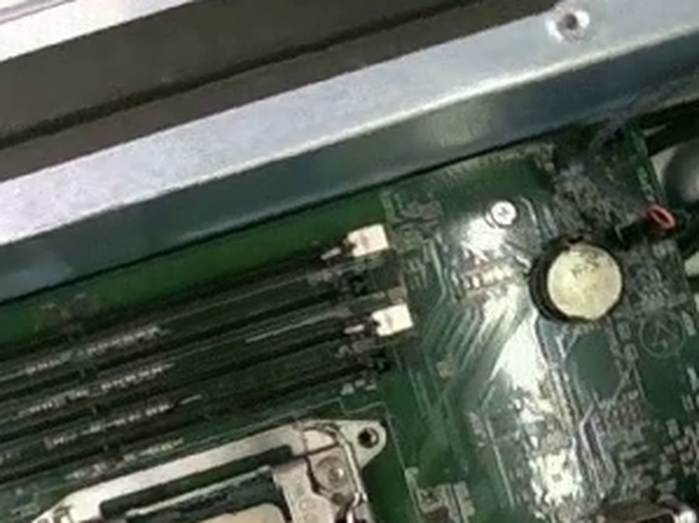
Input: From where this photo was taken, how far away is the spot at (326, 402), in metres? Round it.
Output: 0.25 m
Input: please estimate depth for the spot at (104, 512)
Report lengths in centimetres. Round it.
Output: 23 cm
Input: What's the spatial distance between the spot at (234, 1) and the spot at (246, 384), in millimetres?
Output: 158 mm
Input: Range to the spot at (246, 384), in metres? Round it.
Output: 0.25 m
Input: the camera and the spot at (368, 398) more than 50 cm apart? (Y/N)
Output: N
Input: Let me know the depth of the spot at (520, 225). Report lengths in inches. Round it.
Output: 10 in
